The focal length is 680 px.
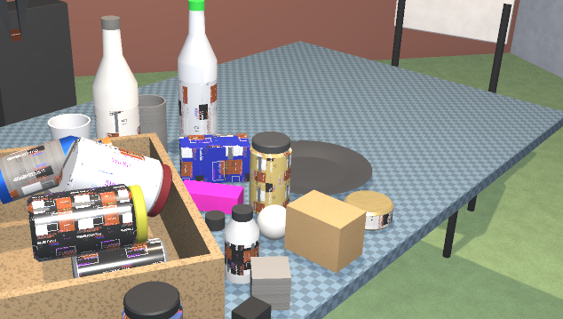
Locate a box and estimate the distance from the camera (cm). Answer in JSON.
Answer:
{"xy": [324, 230], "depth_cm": 100.2}

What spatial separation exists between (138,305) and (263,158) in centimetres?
40.9

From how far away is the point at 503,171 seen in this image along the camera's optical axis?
140.2cm

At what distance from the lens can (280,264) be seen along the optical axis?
938 mm

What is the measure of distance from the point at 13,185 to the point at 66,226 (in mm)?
200

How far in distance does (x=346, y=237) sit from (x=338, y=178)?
29.9cm

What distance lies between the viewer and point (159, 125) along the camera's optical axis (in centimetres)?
132.0

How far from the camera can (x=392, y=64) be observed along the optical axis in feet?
8.482

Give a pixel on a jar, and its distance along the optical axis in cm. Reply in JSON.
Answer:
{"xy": [115, 170], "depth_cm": 95.6}

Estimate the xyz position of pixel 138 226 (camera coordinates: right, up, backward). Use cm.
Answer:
(-18.7, -8.7, -89.5)

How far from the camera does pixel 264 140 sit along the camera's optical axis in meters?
1.116

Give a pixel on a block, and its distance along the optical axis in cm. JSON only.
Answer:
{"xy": [214, 195], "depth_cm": 115.0}

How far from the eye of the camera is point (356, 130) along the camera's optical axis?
59.82 inches

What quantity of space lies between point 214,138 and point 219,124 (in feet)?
0.819

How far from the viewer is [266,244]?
1079 mm

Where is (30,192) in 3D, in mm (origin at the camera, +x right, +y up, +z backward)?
(-375, -49, -1030)

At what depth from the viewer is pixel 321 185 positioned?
1.262m
